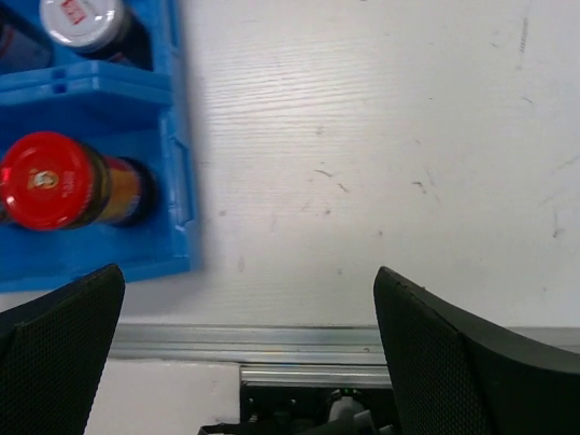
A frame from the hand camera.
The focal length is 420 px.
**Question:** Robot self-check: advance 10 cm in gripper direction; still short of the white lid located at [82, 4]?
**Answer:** Yes.

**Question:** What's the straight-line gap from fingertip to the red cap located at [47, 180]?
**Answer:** 19.3 cm.

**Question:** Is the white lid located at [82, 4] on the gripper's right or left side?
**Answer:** Left.

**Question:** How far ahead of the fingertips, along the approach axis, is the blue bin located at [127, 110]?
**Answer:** 21.6 cm.

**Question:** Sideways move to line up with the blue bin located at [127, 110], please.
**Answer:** Left: 11.0 cm.

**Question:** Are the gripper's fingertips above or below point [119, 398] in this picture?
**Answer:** Above.

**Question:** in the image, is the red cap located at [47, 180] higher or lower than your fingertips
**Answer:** Higher.

